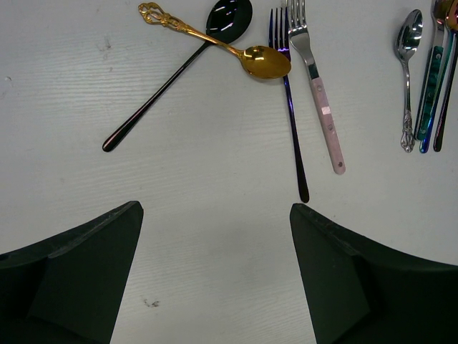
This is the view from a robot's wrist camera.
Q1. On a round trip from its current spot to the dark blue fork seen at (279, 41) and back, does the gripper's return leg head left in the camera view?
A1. yes

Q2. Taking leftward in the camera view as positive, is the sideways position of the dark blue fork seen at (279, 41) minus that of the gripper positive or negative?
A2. negative

